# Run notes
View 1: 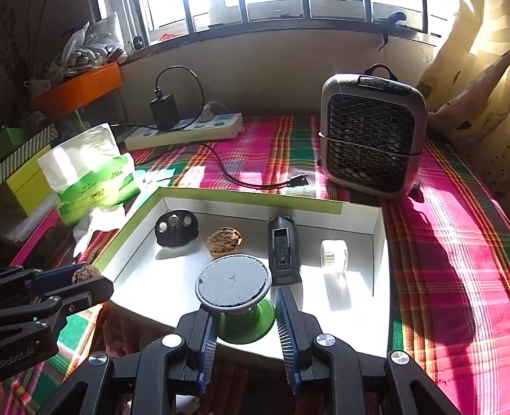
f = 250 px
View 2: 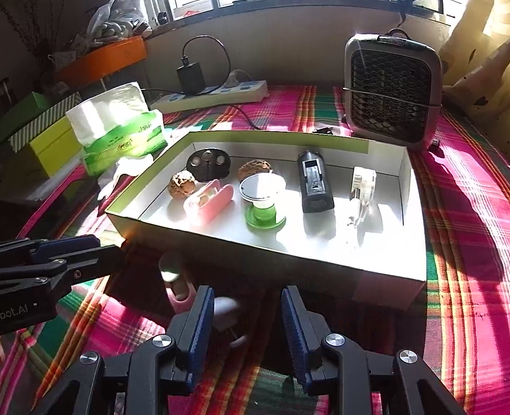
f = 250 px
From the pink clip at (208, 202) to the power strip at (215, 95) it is 12.9 in.
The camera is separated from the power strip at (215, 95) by 17.7 in.
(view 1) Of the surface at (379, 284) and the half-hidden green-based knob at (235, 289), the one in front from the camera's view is the half-hidden green-based knob at (235, 289).
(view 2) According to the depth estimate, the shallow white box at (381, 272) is 4.5 in from the camera.
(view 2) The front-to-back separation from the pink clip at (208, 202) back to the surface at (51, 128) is 7.1 in.
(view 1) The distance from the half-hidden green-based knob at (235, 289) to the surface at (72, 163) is 13.1 in.
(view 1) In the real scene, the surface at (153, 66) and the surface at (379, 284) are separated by 26.8 in, point to point.
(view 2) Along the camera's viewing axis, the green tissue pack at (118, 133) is 13.2 in out.
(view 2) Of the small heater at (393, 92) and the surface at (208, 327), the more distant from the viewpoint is the small heater at (393, 92).
